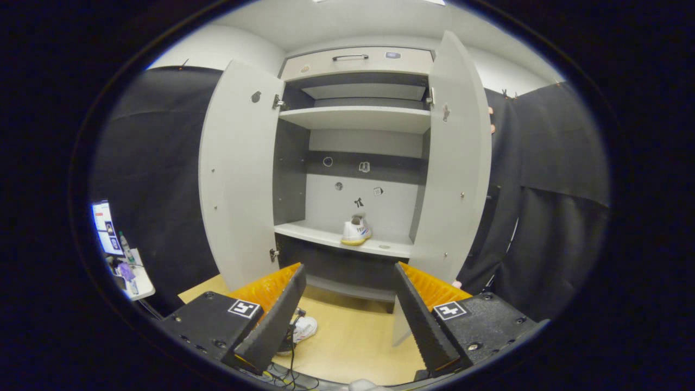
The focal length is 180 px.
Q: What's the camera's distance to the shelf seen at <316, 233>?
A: 59.5 cm
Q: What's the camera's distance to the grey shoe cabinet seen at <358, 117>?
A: 50.2 cm
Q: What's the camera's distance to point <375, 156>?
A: 70.2 cm
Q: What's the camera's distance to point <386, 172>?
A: 70.3 cm
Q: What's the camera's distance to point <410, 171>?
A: 67.8 cm
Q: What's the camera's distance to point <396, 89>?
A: 50.9 cm
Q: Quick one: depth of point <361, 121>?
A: 54.2 cm
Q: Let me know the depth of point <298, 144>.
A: 66.1 cm
